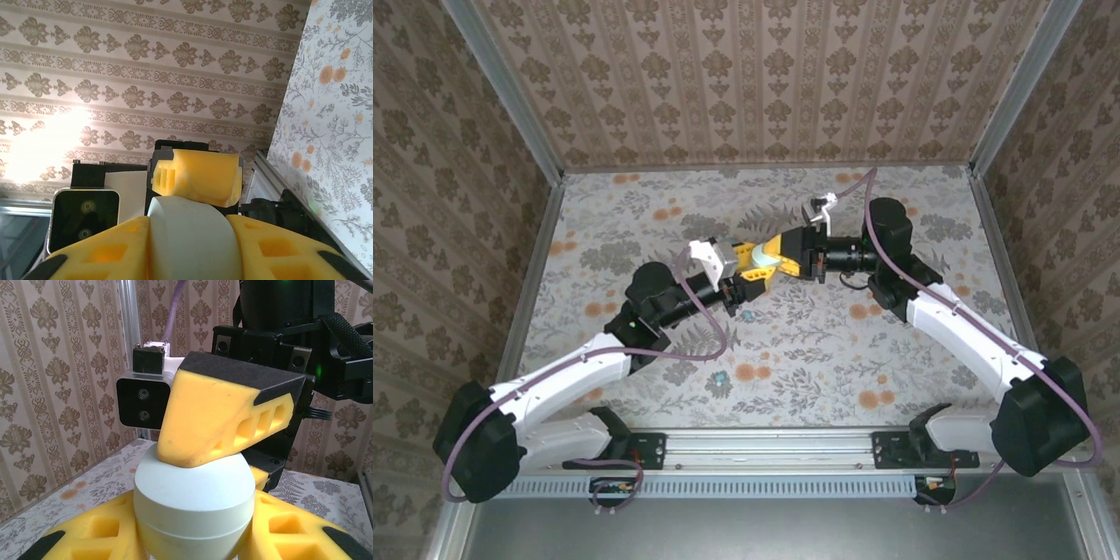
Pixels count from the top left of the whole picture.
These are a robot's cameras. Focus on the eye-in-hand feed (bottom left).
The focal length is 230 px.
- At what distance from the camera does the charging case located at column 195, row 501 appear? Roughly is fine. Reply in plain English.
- The charging case located at column 195, row 501 sits about 2 in away.
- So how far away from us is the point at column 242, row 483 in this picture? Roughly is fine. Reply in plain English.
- It's about 3 in away.
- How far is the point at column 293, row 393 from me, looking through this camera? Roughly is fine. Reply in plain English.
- About 4 in.
